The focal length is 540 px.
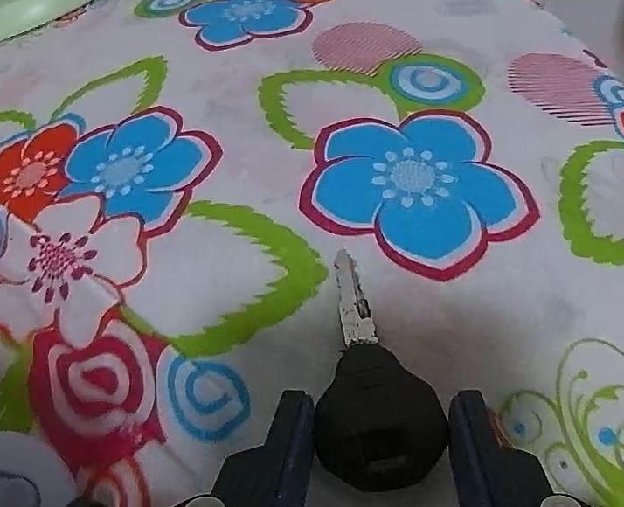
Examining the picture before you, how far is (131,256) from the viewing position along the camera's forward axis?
0.17m

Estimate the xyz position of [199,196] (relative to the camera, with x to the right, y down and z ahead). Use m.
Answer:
(-0.040, -0.020, 0.189)

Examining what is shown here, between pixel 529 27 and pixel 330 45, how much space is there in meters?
0.11

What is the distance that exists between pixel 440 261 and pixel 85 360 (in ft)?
0.37

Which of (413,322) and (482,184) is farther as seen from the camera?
(482,184)

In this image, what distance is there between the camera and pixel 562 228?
16.5cm

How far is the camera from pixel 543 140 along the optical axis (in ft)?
0.64

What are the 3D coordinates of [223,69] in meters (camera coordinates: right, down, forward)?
(-0.044, -0.088, 0.246)

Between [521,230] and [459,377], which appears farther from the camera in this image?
[521,230]

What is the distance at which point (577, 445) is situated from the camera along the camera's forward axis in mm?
118

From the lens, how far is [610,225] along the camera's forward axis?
0.16 m

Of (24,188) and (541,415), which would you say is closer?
(541,415)

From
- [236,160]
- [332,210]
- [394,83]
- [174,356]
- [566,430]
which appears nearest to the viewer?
[566,430]

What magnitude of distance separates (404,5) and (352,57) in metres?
0.07

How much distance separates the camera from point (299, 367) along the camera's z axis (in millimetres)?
142

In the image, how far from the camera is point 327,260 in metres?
0.17

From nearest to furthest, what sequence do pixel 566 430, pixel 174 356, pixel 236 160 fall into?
pixel 566 430, pixel 174 356, pixel 236 160

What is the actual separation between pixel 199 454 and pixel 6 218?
0.13 m

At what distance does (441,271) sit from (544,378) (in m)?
0.04

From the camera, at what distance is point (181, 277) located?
0.543 feet

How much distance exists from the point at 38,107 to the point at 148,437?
19.6 centimetres

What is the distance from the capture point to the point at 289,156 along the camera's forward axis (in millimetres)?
198

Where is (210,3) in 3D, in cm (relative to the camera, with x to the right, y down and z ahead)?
(-6.6, -15.4, 30.5)
